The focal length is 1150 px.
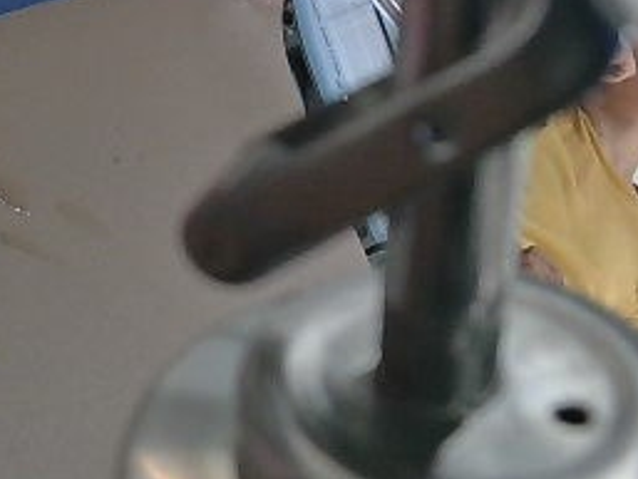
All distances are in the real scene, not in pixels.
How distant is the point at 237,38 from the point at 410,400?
1.618 feet

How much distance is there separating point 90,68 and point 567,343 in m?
0.353

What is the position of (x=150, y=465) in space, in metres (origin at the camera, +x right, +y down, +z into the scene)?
(-0.022, 0.029, 0.149)

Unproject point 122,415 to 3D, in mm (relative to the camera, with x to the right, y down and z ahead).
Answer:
(-72, 64, 419)

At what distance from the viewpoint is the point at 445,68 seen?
0.425ft

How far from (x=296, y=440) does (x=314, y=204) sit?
1.14 inches

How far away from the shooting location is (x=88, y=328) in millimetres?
414

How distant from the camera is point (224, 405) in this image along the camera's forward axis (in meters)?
0.150

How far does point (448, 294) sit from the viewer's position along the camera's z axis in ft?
0.440

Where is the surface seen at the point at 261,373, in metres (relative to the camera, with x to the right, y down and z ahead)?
(-0.007, 0.017, 0.147)

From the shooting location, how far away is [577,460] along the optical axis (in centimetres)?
13.4

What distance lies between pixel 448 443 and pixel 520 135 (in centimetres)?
3.7

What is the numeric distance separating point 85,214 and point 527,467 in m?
0.325

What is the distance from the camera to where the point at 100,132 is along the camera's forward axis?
1.516 ft

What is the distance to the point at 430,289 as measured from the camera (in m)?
0.134

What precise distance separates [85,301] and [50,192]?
4.2cm

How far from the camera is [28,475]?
1.192ft

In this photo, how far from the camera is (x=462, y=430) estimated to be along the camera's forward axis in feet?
0.451
